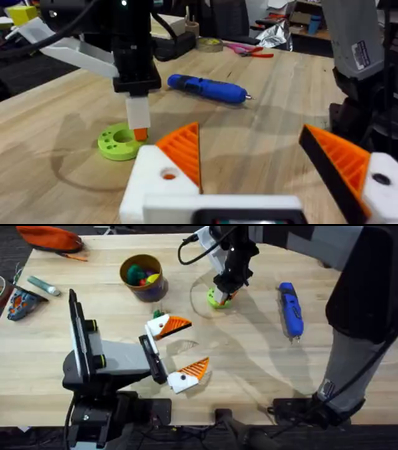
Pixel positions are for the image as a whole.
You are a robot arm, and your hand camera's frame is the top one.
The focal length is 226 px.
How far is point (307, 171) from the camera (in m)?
0.377
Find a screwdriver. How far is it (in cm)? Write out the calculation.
Position in the image: (208, 88)
Edges: (167, 81), (252, 97)
Apparent size = √((252 − 167)² + (97 − 81)²) = 86 px
True size ≈ 21.9 cm
Distance = focal length × true size / apparent size = 226 × 21.9 / 86 = 57.6 cm
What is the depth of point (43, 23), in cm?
29.3
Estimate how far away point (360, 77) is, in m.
0.353
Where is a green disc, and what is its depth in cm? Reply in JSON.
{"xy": [119, 141], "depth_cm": 42.0}
